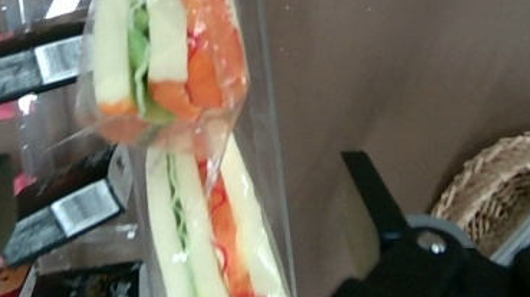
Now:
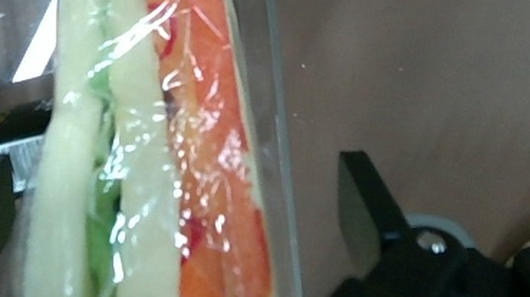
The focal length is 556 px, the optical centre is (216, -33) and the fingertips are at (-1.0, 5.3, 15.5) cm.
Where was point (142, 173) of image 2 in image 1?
[162, 6]
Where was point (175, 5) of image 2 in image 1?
out of view
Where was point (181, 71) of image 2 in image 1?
out of view
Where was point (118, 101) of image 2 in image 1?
out of view
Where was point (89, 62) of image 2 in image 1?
out of view
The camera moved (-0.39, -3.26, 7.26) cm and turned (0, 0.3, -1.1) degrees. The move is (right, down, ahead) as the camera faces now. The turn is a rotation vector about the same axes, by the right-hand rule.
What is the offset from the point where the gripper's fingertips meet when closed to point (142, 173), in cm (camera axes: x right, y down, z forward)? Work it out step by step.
Match in image 1: (162, 6)
Lens distortion: small
With the camera's turn undone = (162, 6) rotated by (0, -0.3, 1.1) degrees = (158, 5)
Disparity in y = 5 − 173 = -168 px
Pixels from centre = 5 − (-33) = 38 px
Depth = (focal length × move down − pixels from centre × move ahead) ÷ disparity = (556 × (-3.26) − 38 × 7.26) ÷ (-168) = (-1812.56 − 275.88) ÷ (-168) = -2088.44 ÷ (-168) = 12.4 cm
Right of the camera = (x − centre x) × depth ÷ focal length = (142 − 216) × 12.4 ÷ 556 = -1.7 cm
Down from the camera = (y − centre y) × depth ÷ focal length = (173 − (-33)) × 12.4 ÷ 556 = 4.6 cm
Offset = (right, down, depth) − fingertips = (-1.7, 4.6, 12.4) − (-1.0, 5.3, 15.5) = (-0.7, -0.7, -3.1) cm
Would closing now pinch that exact spot? maybe
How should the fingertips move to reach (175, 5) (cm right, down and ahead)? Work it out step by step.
Match in image 1: out of view, so can't triangulate
Depth ≈ 15.2 cm
Right of the camera = (x − centre x) × depth ÷ focal length = (175 − 216) × 15.2 ÷ 556 = -1.1 cm
Down from the camera = (y − centre y) × depth ÷ focal length = (5 − (-33)) × 15.2 ÷ 556 = 1.0 cm
Offset = (right, down, depth) − fingertips = (-1.1, 1.0, 15.2) − (-1.0, 5.3, 15.5) = (-0.1, -4.3, -0.3) cm
Would closing now pinch that exact spot? no
